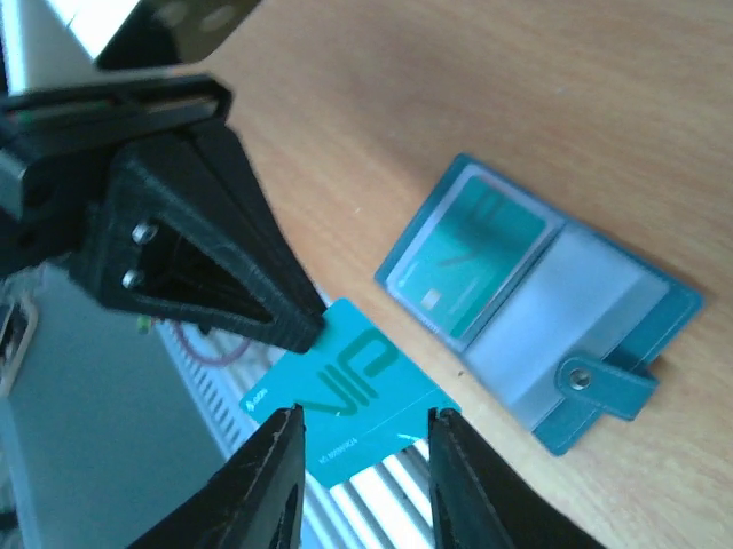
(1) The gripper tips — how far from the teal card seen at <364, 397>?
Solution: about 6.2 cm
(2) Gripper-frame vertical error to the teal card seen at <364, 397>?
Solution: 3.6 cm down
